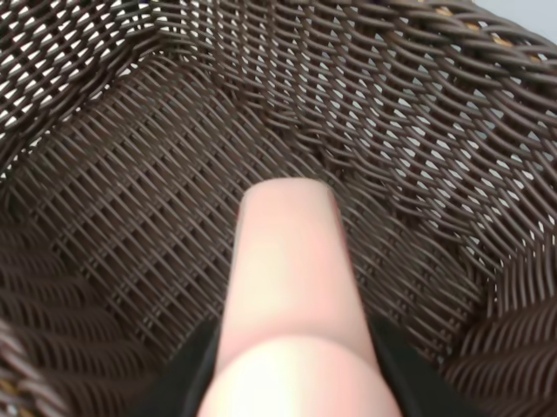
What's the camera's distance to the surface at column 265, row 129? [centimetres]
33.1 centimetres
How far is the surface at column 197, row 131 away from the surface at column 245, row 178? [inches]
1.8 inches
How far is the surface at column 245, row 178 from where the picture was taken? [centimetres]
31.8 centimetres
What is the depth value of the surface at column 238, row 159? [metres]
0.324 metres
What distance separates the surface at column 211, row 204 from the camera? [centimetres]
31.0 centimetres
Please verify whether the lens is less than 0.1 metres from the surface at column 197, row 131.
no
